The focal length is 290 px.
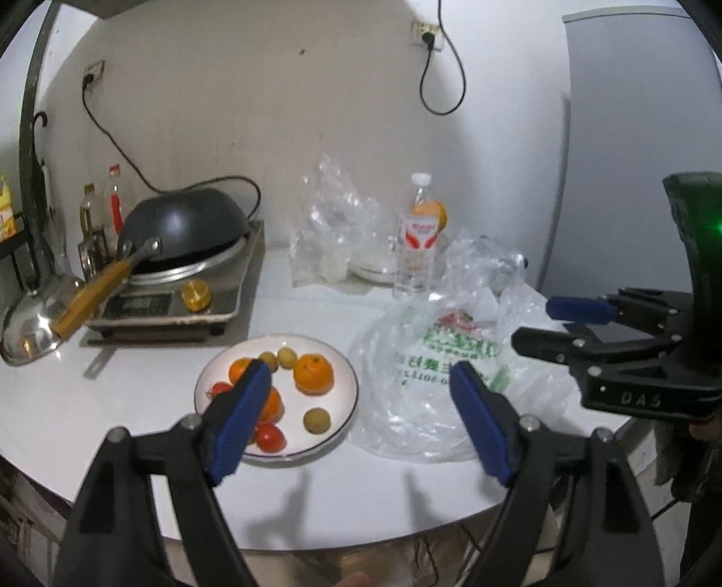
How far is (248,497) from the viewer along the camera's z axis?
0.188 meters

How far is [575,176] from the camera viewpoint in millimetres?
542

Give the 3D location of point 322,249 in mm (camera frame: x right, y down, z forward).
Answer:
(-68, -78, 498)

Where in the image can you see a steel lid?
[28, 330]

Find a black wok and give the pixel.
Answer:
[183,227]

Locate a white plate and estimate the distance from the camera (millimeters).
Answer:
(346, 395), 289 millimeters

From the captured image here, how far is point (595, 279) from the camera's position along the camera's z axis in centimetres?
52.9

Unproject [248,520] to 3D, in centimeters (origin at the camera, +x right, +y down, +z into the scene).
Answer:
(-9.3, 18.9, 16.7)

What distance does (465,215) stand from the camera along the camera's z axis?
0.808 meters

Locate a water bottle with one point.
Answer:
(416,245)

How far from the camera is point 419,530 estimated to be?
0.559 feet

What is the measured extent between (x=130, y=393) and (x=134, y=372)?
43 mm

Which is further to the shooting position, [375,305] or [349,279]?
[349,279]

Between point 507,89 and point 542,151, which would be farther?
point 542,151

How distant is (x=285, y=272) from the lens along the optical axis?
0.606 m

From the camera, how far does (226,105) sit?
0.544 m

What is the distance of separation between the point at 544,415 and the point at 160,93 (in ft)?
3.364

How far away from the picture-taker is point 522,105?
2.161 feet

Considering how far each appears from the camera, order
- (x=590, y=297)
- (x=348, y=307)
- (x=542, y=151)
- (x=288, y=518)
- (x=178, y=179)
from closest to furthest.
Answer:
(x=288, y=518), (x=348, y=307), (x=590, y=297), (x=178, y=179), (x=542, y=151)

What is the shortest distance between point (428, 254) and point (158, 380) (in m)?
0.443

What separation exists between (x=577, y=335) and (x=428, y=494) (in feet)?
0.603
